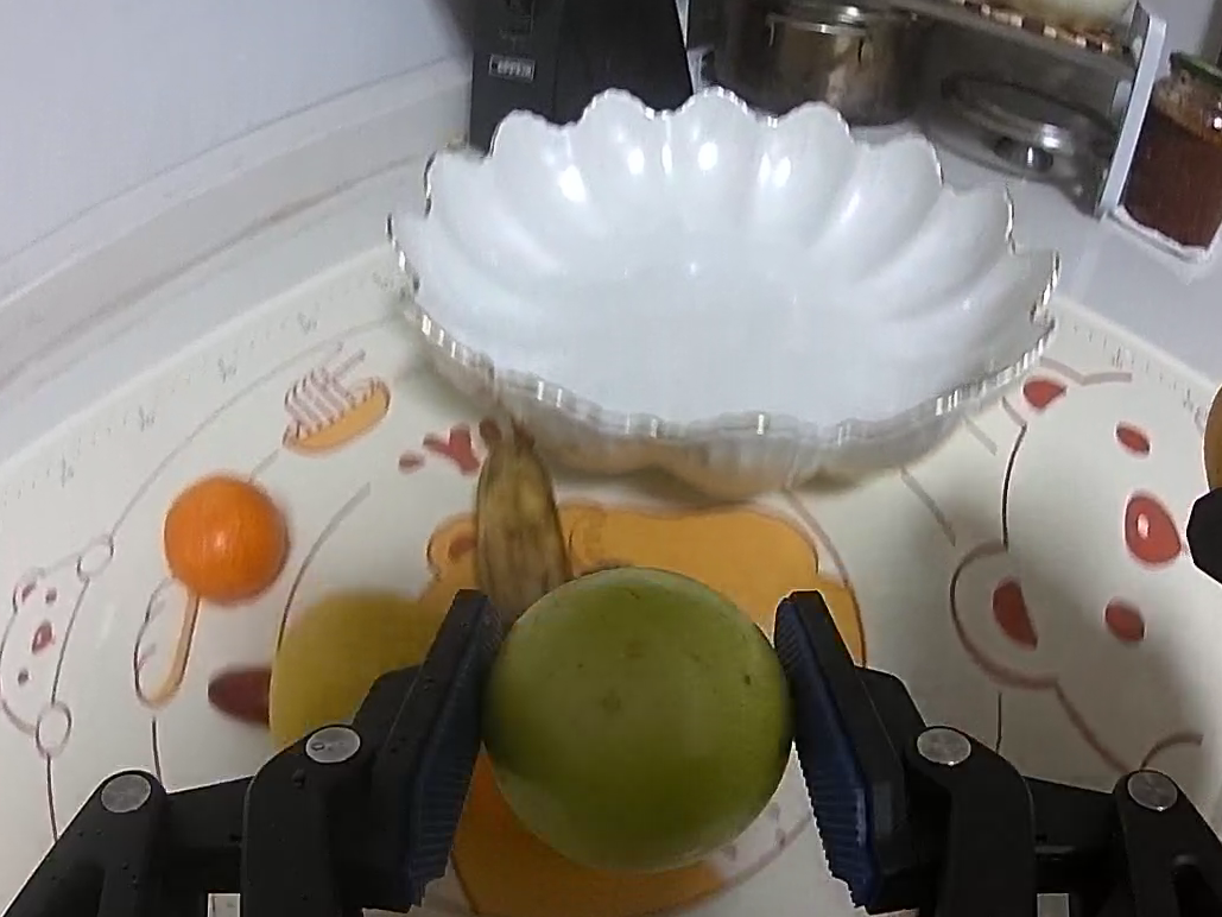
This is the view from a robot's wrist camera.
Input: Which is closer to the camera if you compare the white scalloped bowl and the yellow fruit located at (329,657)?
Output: yellow fruit
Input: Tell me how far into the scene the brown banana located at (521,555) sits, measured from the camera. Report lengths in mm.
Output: 220
